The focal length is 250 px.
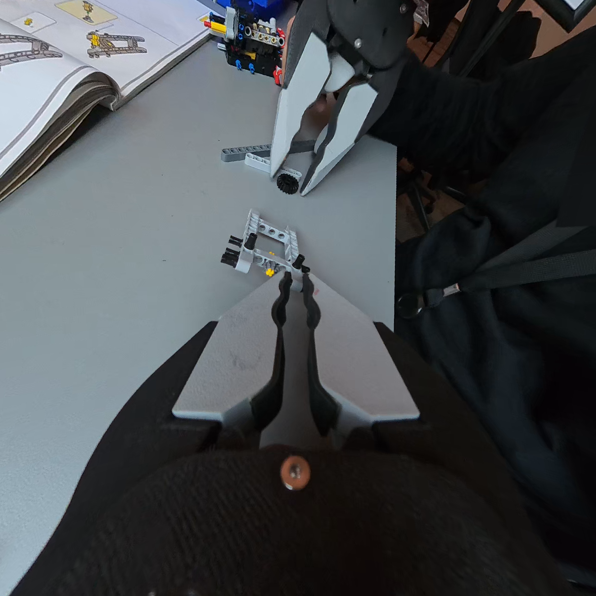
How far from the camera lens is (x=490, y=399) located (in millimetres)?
204

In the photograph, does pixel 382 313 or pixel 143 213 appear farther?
pixel 382 313

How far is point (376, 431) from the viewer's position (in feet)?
0.202

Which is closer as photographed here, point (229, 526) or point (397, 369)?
point (229, 526)

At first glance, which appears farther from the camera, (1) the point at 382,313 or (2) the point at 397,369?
(1) the point at 382,313

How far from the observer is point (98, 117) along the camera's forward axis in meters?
0.197

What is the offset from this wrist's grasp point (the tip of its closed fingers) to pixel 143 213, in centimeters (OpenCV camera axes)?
(-10.8, -4.4, 2.3)

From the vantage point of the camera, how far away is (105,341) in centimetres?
13.4

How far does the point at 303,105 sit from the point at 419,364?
0.219m

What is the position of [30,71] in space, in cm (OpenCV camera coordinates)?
(-17.0, -14.4, 15.9)

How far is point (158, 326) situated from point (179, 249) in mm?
57

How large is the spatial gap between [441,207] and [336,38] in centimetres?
180.0

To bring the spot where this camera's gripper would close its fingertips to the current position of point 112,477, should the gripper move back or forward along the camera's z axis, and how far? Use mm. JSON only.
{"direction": "back", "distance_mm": 100}

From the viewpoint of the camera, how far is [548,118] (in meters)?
0.247

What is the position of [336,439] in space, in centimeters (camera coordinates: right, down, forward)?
(2.3, 8.6, 15.2)

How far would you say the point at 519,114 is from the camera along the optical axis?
1.019ft

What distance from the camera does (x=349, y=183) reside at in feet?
0.933

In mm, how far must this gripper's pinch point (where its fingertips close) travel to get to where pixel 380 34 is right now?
204

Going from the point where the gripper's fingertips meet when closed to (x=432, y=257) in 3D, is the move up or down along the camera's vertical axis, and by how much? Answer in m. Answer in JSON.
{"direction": "up", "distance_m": 0.028}

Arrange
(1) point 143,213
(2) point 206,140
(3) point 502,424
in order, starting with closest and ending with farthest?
(1) point 143,213, (3) point 502,424, (2) point 206,140

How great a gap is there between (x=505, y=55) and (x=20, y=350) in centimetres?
133.8

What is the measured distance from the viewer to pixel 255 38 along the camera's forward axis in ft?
0.960

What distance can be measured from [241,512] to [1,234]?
0.640 feet

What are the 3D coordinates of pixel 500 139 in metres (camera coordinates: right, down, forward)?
(0.273, -0.214, 0.338)

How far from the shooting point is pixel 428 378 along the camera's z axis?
74 millimetres

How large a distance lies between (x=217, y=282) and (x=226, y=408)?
0.121 m

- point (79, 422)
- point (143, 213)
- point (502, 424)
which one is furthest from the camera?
point (502, 424)
